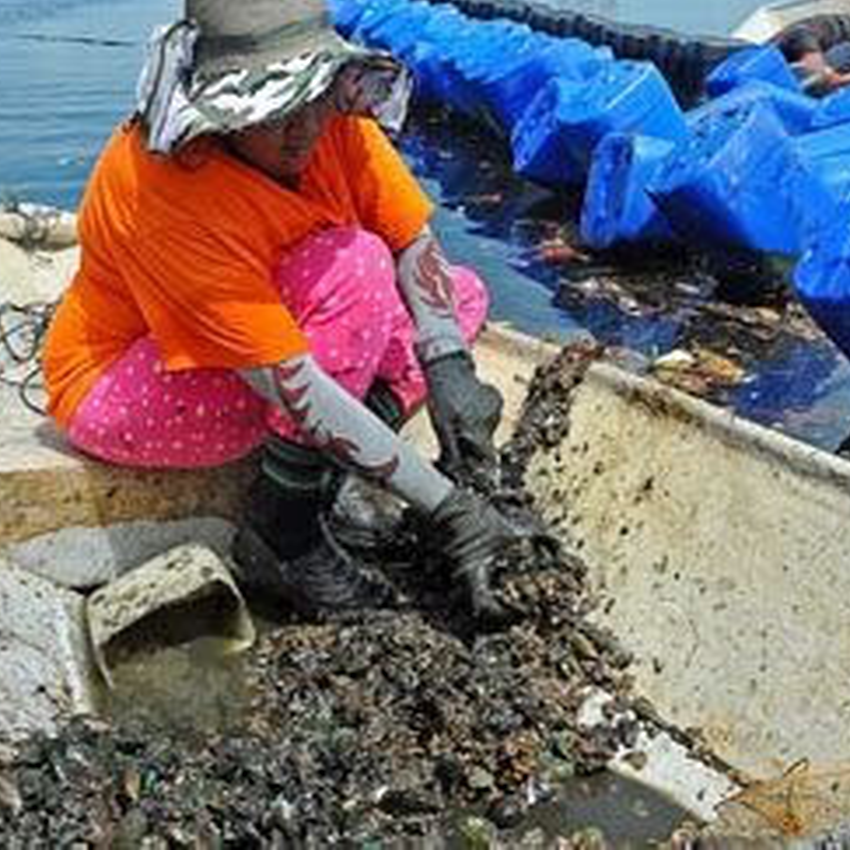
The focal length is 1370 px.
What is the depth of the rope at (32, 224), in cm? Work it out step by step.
Edges: (2, 196), (70, 245)
Actual size ≈ 25.8 cm
Size in the image = √((70 − 2)² + (245 − 196)²) = 84 px
Distance = focal length × actual size / size in the image = 1370 × 25.8 / 84 = 420.8 cm
